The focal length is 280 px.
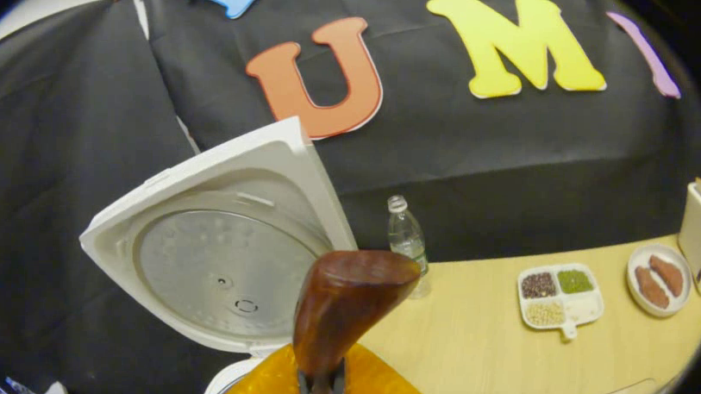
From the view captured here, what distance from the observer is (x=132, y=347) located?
0.570 metres

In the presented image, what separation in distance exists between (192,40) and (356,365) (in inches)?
35.16

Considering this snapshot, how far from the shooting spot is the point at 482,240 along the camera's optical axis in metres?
0.597

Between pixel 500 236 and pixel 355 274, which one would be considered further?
pixel 500 236

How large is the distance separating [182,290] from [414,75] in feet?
1.957

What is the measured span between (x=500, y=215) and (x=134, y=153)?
0.862 m

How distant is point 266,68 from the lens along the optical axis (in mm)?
598

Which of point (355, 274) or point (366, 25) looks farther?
point (366, 25)

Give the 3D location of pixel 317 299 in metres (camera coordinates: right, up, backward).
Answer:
(-0.009, -0.033, -0.074)

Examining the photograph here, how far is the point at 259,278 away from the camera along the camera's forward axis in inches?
7.56

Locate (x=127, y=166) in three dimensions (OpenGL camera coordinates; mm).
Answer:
(-528, 106, -505)

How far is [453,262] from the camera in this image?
575 millimetres

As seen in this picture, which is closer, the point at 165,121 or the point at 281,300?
the point at 281,300

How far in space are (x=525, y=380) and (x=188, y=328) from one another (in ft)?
1.441

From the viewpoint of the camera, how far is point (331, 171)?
666 mm

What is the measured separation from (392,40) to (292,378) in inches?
26.03

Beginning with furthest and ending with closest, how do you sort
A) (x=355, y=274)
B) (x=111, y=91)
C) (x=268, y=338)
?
(x=111, y=91) → (x=268, y=338) → (x=355, y=274)

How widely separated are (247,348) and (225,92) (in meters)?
0.678

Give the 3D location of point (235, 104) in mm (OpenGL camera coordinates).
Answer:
(-287, 283, -643)

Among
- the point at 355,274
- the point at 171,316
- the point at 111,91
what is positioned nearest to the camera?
the point at 355,274

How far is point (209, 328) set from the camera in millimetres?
223

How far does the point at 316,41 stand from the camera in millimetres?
557

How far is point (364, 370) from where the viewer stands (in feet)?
0.317
